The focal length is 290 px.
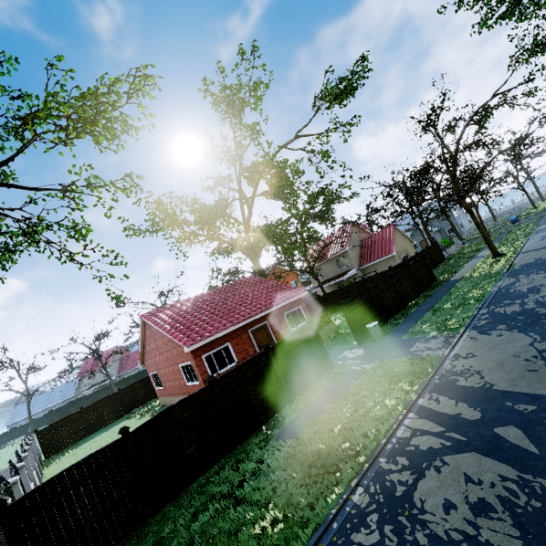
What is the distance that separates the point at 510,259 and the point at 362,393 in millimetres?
17894

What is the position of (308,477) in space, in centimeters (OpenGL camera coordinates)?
(86, -503, -703)

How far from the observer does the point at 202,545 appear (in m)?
6.06

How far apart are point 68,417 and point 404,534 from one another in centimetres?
2979

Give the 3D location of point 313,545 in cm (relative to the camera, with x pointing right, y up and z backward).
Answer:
(74, -497, -520)

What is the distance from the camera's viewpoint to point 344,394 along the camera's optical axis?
1052 centimetres

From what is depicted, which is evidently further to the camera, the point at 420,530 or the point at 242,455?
the point at 242,455

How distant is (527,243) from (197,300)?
27022 millimetres

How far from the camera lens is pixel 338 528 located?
5.37m

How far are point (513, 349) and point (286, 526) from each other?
8118 millimetres

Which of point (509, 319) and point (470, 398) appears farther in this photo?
point (509, 319)

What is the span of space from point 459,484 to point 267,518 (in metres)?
3.89

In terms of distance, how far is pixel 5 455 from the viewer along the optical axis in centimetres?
4199

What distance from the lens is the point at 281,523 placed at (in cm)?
613

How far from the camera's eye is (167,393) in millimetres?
21684

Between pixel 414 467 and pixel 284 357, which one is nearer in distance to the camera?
pixel 414 467

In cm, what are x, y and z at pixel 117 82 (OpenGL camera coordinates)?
(-666, 808, -1263)

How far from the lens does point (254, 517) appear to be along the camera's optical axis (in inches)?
255

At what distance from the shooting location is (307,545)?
5.22 meters

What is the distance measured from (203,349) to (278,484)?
35.4 feet

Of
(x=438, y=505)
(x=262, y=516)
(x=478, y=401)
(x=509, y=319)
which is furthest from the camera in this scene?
(x=509, y=319)

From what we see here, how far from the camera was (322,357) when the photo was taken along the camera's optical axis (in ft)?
45.4

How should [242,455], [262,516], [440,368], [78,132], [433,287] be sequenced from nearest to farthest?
[262,516] < [242,455] < [440,368] < [78,132] < [433,287]
